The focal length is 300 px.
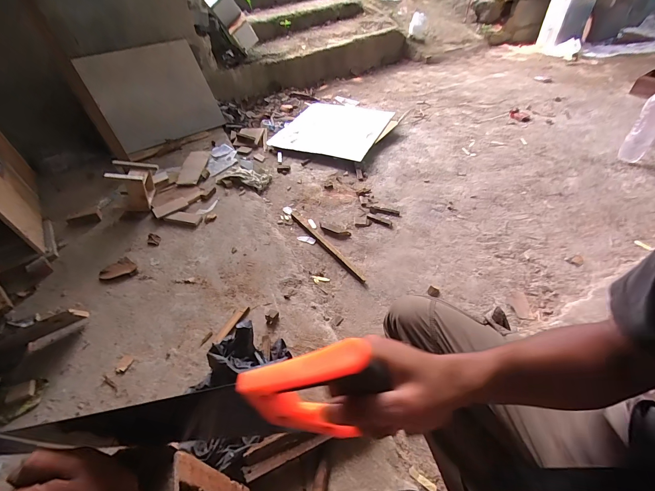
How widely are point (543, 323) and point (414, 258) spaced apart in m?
0.414

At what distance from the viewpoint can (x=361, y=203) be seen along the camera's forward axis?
1318 mm

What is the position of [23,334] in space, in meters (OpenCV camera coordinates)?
(-0.800, 0.234, 0.799)

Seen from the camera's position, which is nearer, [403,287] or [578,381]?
[578,381]

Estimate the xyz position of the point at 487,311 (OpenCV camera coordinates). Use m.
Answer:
(0.483, 0.201, 0.919)

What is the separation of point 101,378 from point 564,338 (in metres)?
0.993

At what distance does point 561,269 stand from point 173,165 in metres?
1.688

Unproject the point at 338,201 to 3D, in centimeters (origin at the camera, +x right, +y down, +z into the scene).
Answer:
(4.8, -19.1, 133.2)

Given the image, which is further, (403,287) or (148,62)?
(148,62)

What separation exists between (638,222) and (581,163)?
46.1cm

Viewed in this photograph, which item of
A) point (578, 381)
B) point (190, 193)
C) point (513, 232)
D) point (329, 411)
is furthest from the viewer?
point (190, 193)

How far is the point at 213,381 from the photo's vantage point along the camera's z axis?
0.725 m

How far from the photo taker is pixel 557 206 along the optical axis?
4.152ft

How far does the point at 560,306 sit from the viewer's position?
91.9 cm

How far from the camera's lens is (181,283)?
0.994 m

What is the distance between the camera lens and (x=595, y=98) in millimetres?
1918

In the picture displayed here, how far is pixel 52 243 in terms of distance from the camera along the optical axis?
3.751 feet

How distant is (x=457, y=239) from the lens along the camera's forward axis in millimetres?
1142

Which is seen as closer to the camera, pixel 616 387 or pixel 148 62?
pixel 616 387

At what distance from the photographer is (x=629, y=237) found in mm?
1092

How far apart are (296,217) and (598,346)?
1054 mm

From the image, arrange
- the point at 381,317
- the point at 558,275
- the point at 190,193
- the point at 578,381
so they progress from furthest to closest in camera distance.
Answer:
the point at 190,193 > the point at 558,275 > the point at 381,317 > the point at 578,381

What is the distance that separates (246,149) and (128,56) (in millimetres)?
769
